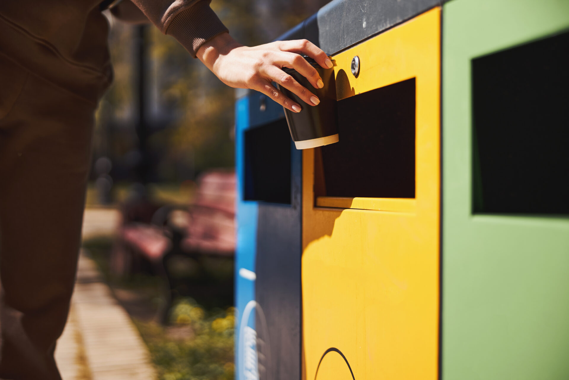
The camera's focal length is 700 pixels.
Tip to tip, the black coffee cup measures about 10.0 centimeters.
